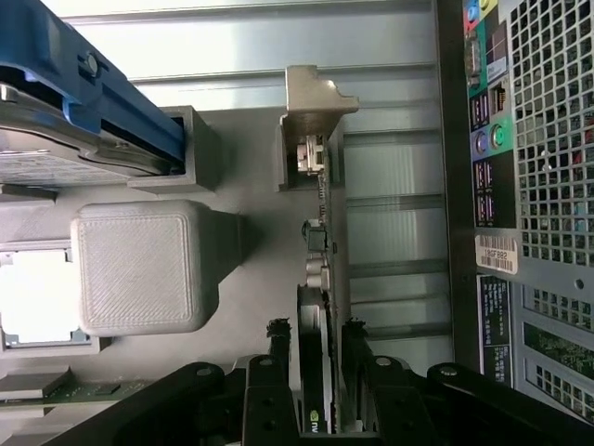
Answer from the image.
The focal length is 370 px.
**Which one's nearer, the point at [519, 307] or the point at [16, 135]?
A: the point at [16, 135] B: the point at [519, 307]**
A

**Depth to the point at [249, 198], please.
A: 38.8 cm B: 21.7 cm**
B

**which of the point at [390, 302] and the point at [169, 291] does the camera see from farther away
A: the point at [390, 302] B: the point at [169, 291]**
A

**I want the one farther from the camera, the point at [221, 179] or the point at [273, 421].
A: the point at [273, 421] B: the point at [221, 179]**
B

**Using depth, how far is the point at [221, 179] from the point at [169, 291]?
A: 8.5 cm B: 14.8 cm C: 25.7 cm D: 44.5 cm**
B

